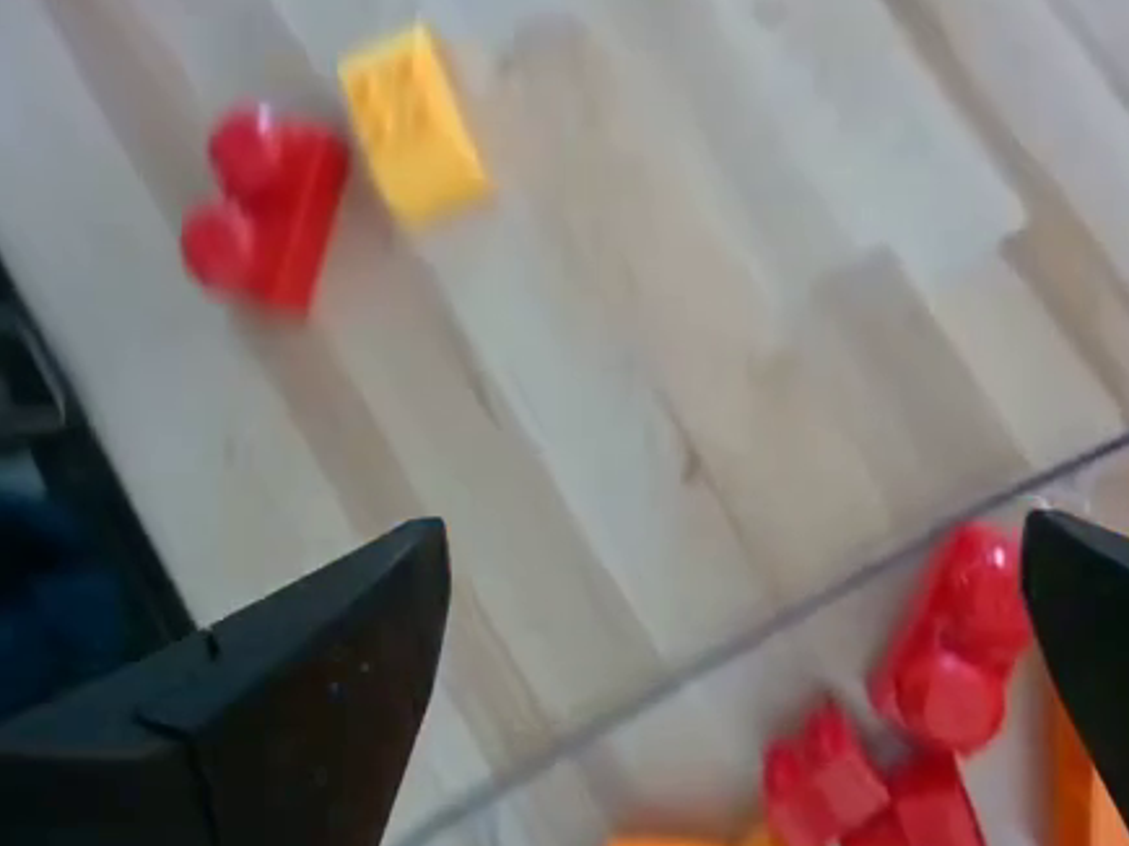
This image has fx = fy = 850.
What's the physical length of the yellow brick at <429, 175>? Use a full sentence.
The estimate for the length of the yellow brick at <429, 175> is 0.06 m.

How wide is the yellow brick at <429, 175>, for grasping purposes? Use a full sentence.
A gripper closing on the yellow brick at <429, 175> needs an opening of about 0.03 m.

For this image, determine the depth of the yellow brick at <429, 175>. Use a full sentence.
From where the picture was taken, the yellow brick at <429, 175> is about 0.28 m away.

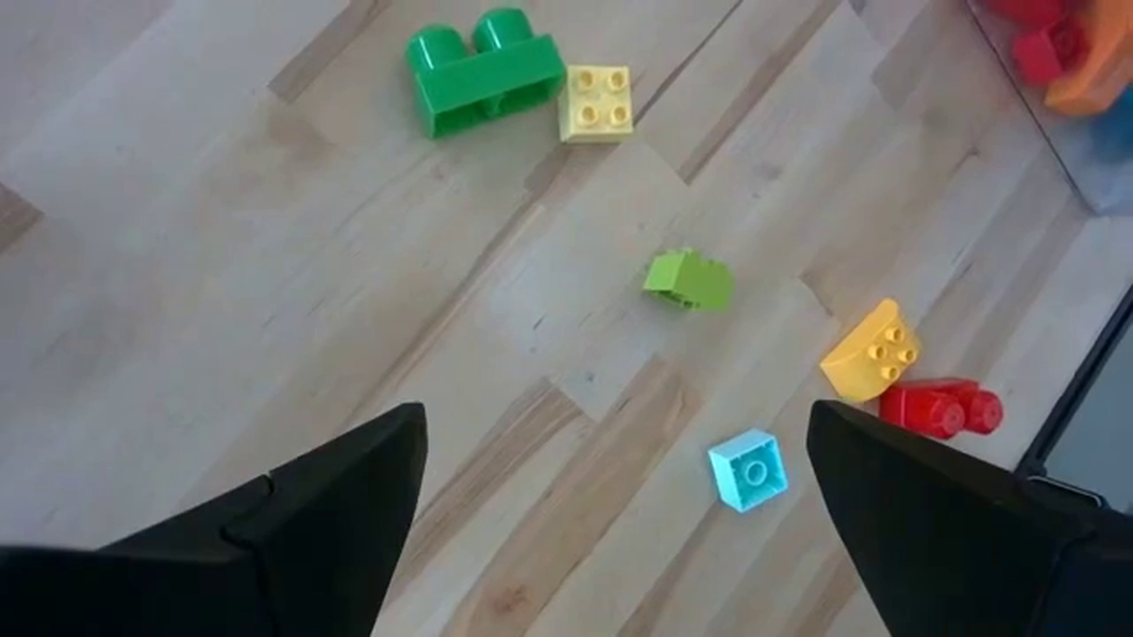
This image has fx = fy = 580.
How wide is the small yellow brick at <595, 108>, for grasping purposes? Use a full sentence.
A gripper closing on the small yellow brick at <595, 108> needs an opening of about 0.03 m.

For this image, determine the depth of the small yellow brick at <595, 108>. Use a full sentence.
From where the picture was taken, the small yellow brick at <595, 108> is about 0.27 m away.

